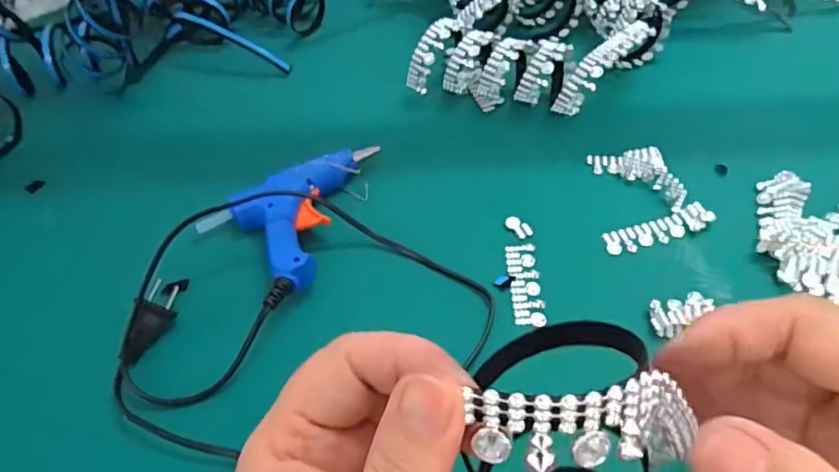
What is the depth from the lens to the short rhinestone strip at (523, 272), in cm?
40.2
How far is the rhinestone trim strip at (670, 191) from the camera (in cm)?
42.9
